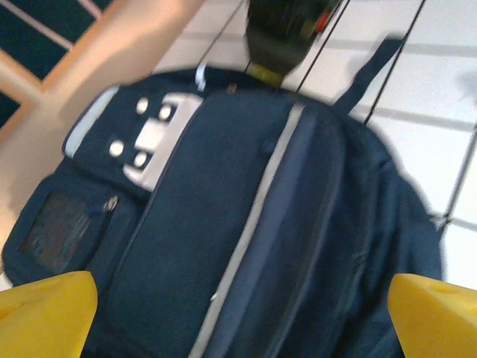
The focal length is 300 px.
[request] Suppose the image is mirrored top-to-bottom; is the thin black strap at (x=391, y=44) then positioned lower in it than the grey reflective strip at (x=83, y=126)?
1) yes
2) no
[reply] 1) yes
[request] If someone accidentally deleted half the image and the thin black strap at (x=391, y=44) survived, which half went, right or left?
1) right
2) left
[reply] 2) left
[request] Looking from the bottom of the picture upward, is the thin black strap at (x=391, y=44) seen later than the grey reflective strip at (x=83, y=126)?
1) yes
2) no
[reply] 1) yes
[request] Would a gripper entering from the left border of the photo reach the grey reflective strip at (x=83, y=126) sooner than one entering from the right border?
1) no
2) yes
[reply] 2) yes
